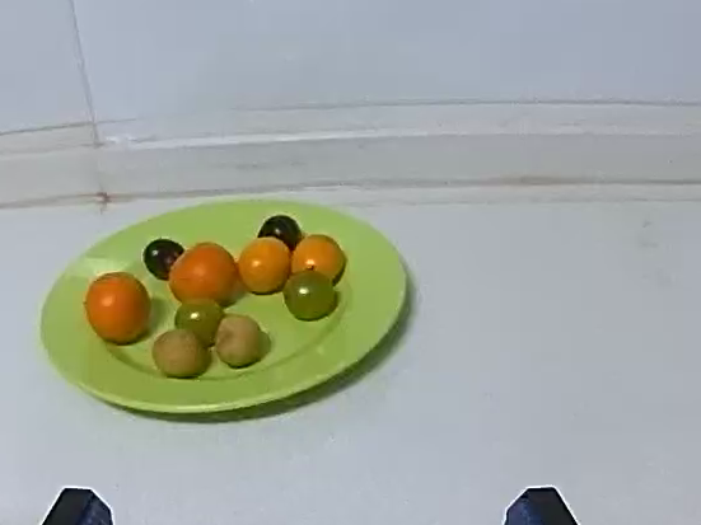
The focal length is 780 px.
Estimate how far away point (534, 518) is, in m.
0.106
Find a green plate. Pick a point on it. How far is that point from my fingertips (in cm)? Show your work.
Where the fingertips would meet: pixel (314, 505), depth ≈ 12.9 cm
Green plate: pixel (307, 355), depth ≈ 41.5 cm
Ahead = object depth − fingertip depth = 41.5 − 12.9 = 28.6 cm
Right of the fingertips ≈ -0.1 cm
Down from the fingertips ≈ -0.2 cm
Distance = √(ahead² + right² + down²) = √(28.6² + (-0.1)² + (-0.2)²) = 28.6 cm
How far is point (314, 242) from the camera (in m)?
0.474
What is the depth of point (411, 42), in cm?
55.1
